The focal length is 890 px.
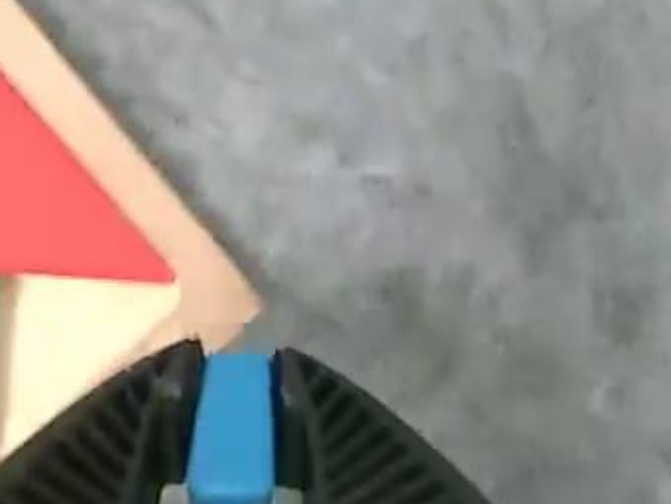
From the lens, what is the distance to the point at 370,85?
0.175 metres

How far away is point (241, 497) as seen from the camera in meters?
0.107

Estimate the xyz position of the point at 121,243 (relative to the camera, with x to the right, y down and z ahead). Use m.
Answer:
(-0.037, -0.001, 0.151)

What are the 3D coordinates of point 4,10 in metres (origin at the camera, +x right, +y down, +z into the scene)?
(-0.056, -0.041, 0.147)

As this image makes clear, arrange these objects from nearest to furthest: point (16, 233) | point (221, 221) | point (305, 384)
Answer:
point (305, 384) < point (16, 233) < point (221, 221)

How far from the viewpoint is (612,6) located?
19.1 centimetres

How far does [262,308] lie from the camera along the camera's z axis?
168 mm

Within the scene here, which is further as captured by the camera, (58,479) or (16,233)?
(16,233)

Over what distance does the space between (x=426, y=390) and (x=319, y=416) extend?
2.79 inches

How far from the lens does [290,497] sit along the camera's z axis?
170 mm

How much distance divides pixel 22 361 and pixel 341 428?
2.69 inches

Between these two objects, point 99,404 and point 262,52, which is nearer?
point 99,404

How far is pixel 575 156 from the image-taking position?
0.621 ft

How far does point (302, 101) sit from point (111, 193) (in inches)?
1.65

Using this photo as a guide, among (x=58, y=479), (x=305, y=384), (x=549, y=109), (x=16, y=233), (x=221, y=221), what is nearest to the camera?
(x=58, y=479)

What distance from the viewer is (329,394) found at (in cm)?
11.8

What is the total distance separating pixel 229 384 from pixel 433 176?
75 mm

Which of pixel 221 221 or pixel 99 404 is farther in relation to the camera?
pixel 221 221

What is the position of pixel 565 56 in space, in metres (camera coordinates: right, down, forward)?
(0.047, -0.041, 0.188)

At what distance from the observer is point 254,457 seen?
0.111 metres

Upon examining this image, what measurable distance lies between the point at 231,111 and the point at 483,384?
0.074 m

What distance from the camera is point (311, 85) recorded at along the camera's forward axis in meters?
0.171
